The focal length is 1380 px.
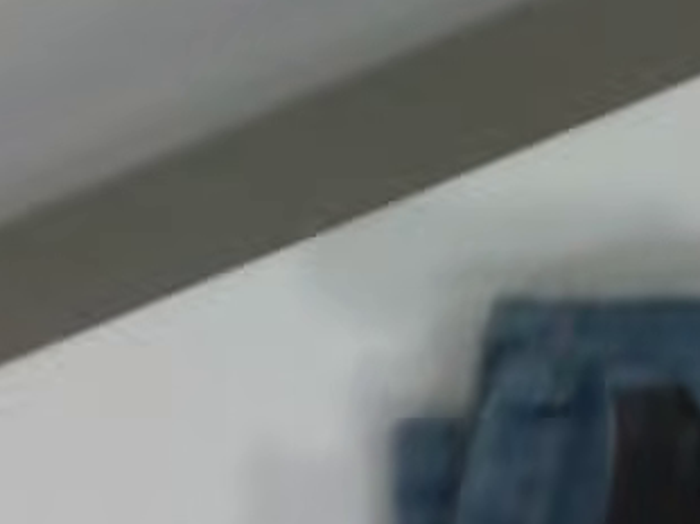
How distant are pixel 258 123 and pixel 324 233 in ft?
0.168

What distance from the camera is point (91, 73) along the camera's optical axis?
0.375 meters

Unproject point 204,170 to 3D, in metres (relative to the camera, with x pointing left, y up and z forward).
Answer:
(0.040, 0.025, 0.386)

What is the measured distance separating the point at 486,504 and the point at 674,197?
90 mm

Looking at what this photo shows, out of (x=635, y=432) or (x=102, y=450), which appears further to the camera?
(x=102, y=450)

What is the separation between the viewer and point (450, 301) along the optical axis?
1.146ft

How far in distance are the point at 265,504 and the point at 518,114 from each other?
0.387 ft

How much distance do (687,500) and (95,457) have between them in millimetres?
269

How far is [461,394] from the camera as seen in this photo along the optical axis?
0.346m

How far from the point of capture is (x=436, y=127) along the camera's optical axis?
365mm

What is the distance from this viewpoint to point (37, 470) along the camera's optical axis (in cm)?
35.7

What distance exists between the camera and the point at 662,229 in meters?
0.344

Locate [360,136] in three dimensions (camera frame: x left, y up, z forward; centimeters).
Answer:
(-0.3, 3.4, 37.3)

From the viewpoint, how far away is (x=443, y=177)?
35.3 centimetres

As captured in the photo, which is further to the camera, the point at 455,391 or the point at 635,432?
the point at 455,391

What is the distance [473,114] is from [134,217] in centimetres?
9.6

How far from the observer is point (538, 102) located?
14.10 inches

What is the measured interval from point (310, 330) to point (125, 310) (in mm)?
48

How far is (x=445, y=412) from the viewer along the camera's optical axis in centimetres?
34.6

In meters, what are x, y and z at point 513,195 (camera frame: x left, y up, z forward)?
(-0.042, 0.017, 0.350)
